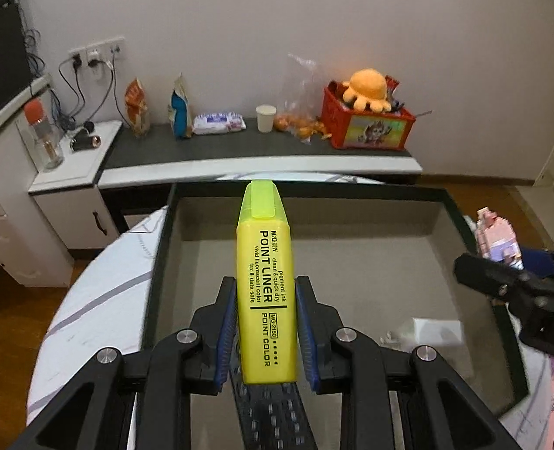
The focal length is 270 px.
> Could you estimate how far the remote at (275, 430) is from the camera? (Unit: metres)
0.135 metres.
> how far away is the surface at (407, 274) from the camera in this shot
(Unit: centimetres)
24.5 centimetres.
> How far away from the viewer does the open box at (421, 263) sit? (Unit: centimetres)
25.4 centimetres.
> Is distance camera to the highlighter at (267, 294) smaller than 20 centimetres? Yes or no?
Yes.
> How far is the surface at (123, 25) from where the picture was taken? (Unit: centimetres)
63.3 centimetres.
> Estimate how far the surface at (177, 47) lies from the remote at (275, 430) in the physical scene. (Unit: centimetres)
104.6 centimetres.
